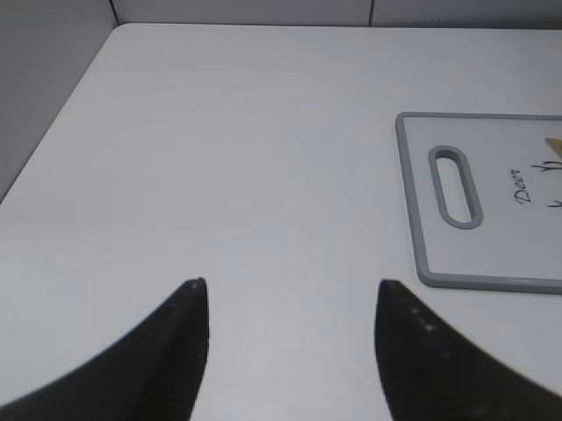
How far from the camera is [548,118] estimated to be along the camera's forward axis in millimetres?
501

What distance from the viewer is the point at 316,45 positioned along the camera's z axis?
0.629 m

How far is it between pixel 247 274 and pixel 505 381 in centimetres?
32.4

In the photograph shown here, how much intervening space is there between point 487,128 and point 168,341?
493mm

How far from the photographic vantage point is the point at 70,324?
14.21 inches

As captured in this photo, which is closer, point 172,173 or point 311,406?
point 311,406

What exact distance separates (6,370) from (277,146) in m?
0.324

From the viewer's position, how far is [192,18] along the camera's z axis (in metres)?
0.674

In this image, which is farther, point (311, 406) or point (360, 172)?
point (360, 172)

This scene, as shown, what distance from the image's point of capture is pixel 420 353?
8.5 centimetres

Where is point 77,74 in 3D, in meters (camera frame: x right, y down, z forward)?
(-0.275, -0.164, 0.581)

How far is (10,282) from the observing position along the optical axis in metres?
0.387

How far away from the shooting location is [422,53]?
23.86 inches

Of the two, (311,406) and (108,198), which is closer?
(311,406)

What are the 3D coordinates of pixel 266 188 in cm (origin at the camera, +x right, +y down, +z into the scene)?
(-1.8, -0.9, 45.2)

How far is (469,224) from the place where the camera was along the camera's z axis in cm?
40.8

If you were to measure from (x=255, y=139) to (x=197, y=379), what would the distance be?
1.343ft

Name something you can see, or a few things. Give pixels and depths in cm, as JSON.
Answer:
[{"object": "board", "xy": [421, 254], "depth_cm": 38.8}]
